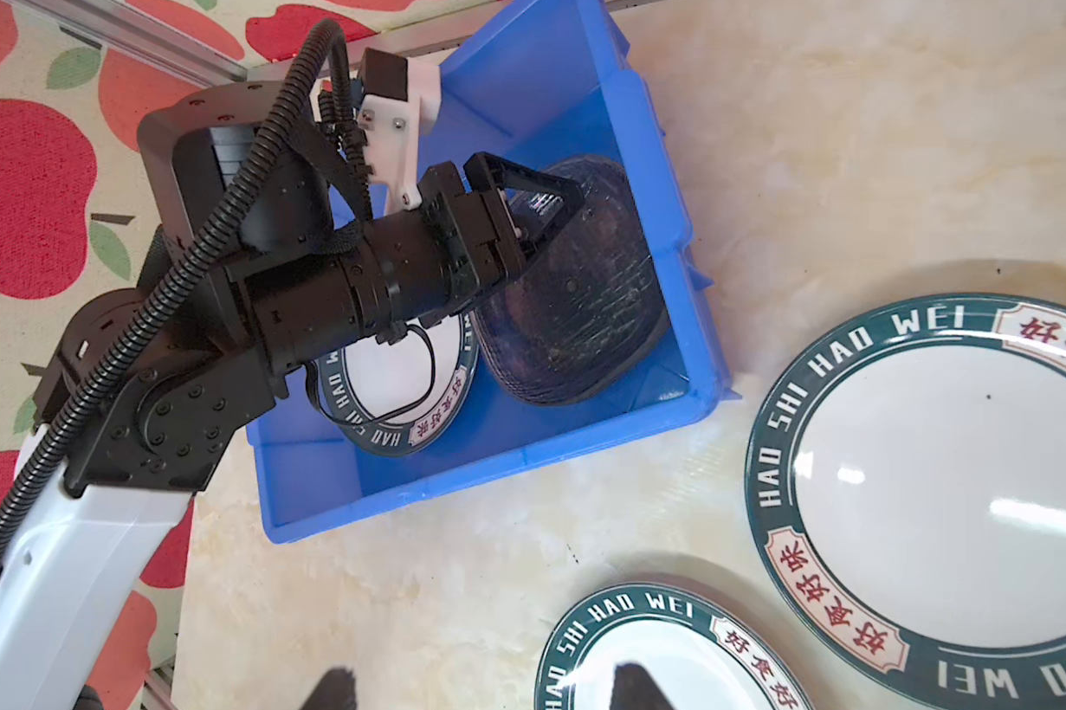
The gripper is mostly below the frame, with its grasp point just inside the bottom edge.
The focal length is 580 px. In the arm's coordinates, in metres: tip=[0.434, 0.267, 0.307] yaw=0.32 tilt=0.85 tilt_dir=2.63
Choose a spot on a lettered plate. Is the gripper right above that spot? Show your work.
Lettered plate: pixel (371, 377)
Spot straight below the gripper: (789, 516)
Offset right in the picture ≈ -0.321 m
Offset up in the picture ≈ 0.092 m
Picture right, in the arm's axes = (cos(yaw), sin(yaw)) = (cos(0.32), sin(0.32)) = (0.949, 0.315)
Picture up, in the arm's axes = (-sin(yaw), cos(yaw)) = (-0.315, 0.949)
Move = offset right × picture right + offset up × picture up = -0.321 × (0.949, 0.315) + 0.092 × (-0.315, 0.949) = (-0.334, -0.014) m
New position = tip + move = (0.434, 0.267) + (-0.334, -0.014) = (0.100, 0.253) m
Distance to move = √((-0.334)² + (-0.014)²) = 0.334 m
Lined up (within 0.02 m)? 0.334 ≥ 0.02, so no
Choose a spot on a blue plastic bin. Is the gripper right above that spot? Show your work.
Blue plastic bin: pixel (544, 93)
Spot straight below the gripper: (789, 516)
Offset right in the picture ≈ -0.126 m
Offset up in the picture ≈ 0.258 m
Picture right, in the arm's axes = (cos(yaw), sin(yaw)) = (cos(0.32), sin(0.32)) = (0.949, 0.315)
Picture up, in the arm's axes = (-sin(yaw), cos(yaw)) = (-0.315, 0.949)
Move = offset right × picture right + offset up × picture up = -0.126 × (0.949, 0.315) + 0.258 × (-0.315, 0.949) = (-0.201, 0.205) m
New position = tip + move = (0.434, 0.267) + (-0.201, 0.205) = (0.233, 0.472) m
Distance to move = √((-0.201)² + 0.205²) = 0.287 m
Lined up (within 0.02 m)? 0.287 ≥ 0.02, so no
